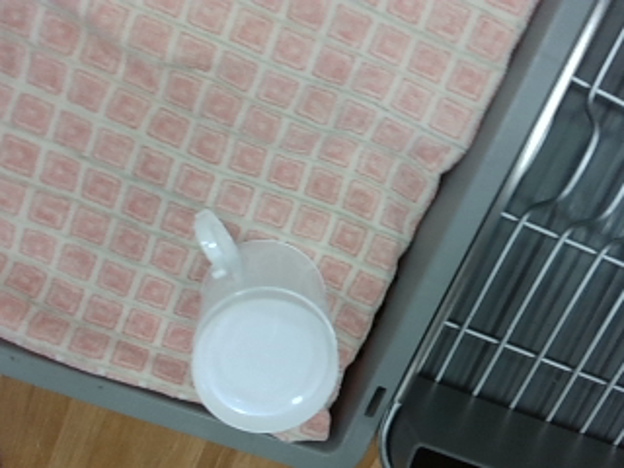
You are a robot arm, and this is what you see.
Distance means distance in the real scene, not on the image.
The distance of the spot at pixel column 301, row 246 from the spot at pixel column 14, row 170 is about 16 cm.
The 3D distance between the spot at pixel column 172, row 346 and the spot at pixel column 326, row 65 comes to 18 cm.
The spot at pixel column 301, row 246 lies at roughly 34 cm from the camera.
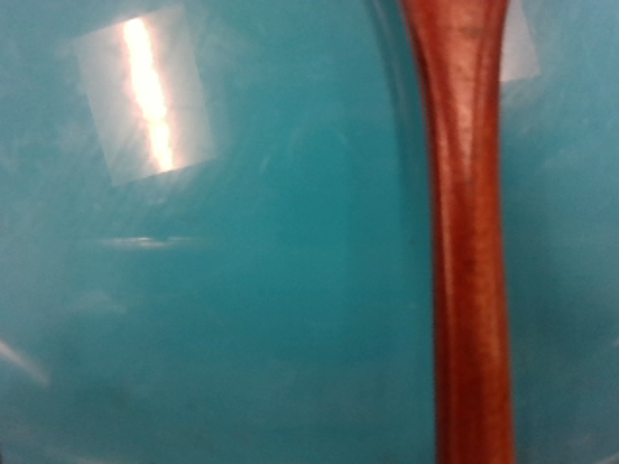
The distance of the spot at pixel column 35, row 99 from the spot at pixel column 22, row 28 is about 1 cm.
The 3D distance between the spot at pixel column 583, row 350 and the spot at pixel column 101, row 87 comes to 7 cm.
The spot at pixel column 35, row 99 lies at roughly 8 cm from the camera.
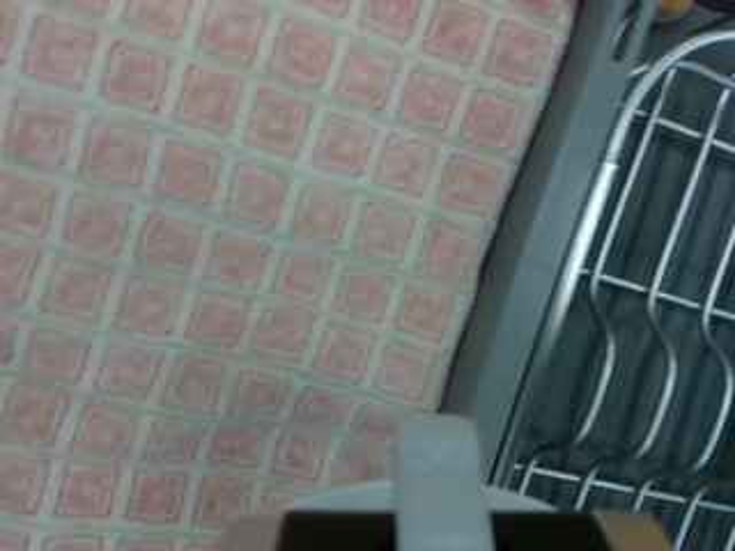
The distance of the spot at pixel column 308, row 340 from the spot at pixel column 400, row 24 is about 11 cm.
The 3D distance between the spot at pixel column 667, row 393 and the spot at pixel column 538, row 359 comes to 9 cm.
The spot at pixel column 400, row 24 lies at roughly 23 cm from the camera.
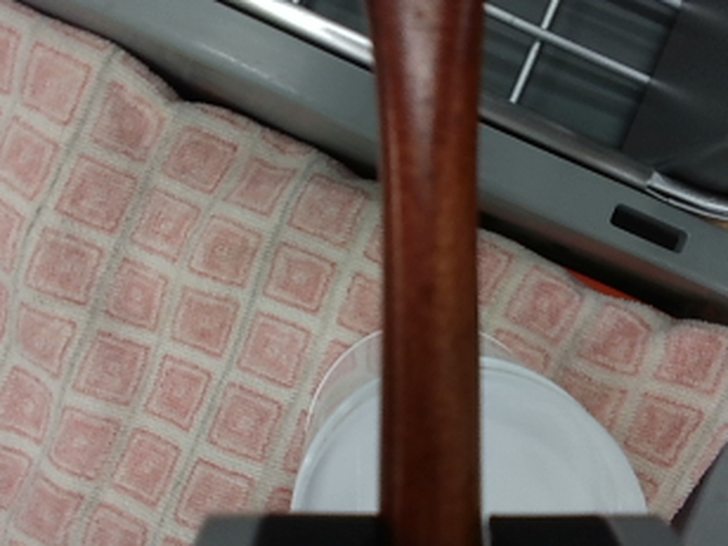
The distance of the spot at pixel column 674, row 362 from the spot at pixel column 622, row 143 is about 10 cm.
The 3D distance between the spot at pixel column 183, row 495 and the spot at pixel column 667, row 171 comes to 16 cm.
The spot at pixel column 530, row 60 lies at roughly 26 cm from the camera.
